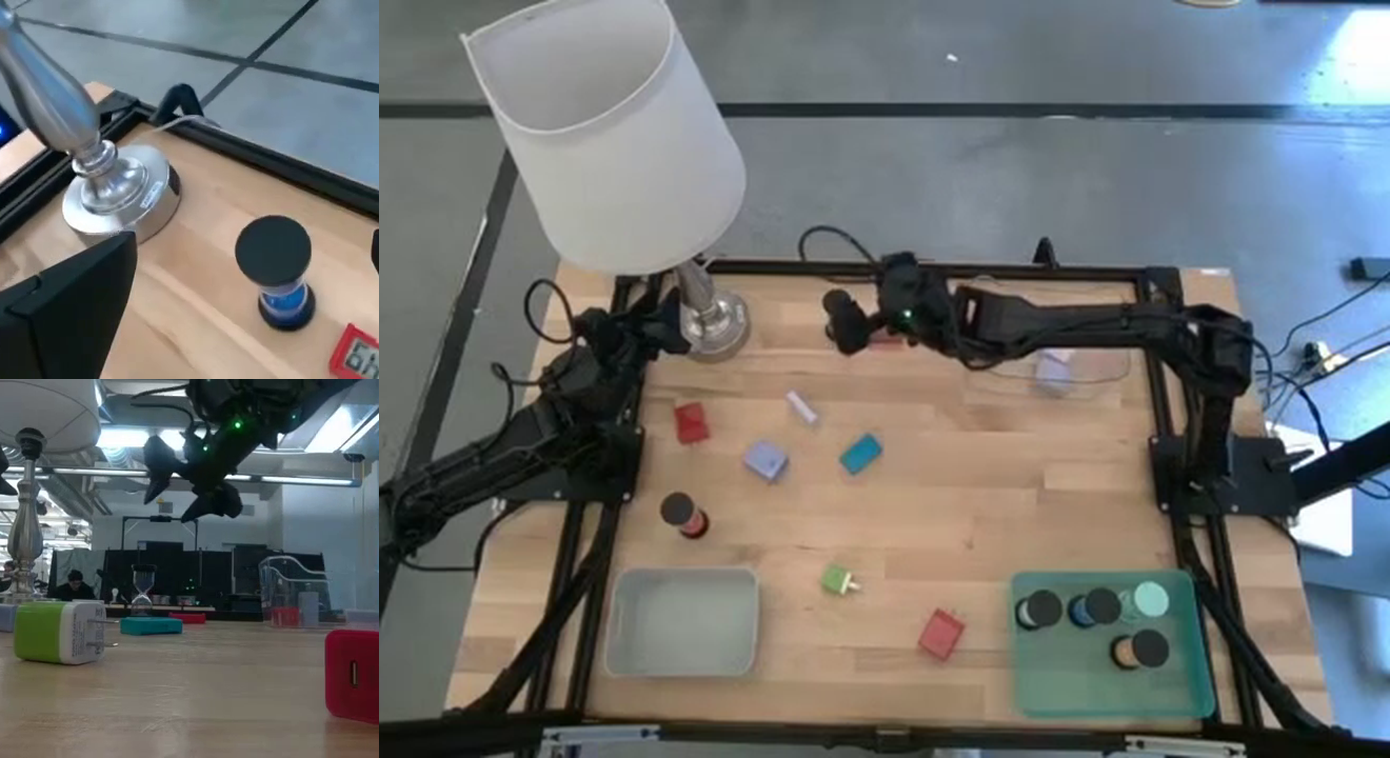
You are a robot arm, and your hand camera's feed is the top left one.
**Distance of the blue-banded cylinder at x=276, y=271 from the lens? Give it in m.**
0.194

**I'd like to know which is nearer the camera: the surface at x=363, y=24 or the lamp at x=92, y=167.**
lamp at x=92, y=167

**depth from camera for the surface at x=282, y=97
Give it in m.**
1.804

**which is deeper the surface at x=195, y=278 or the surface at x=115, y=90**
surface at x=115, y=90

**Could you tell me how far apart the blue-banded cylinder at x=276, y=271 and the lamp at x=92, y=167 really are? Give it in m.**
0.217

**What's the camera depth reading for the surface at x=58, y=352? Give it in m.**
0.070

